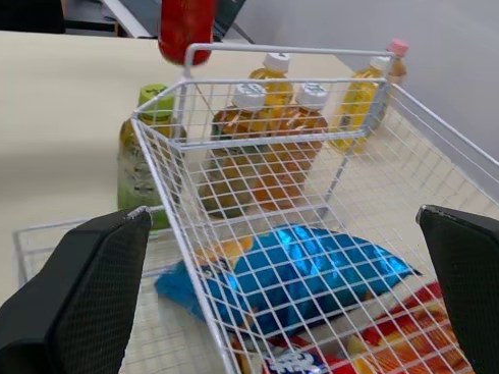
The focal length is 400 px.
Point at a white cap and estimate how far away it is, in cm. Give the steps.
Pixel: (250, 95)
Opposite edges: (233, 95), (264, 98)
Size in the image = √((264 − 233)² + (98 − 95)²) = 31 px
Physical size ≈ 2.8 cm
Distance from the camera = focal length × physical size / size in the image = 400 × 2.8 / 31 = 36.1 cm
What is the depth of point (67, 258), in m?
0.068
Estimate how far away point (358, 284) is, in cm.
29.4
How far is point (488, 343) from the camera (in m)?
0.075
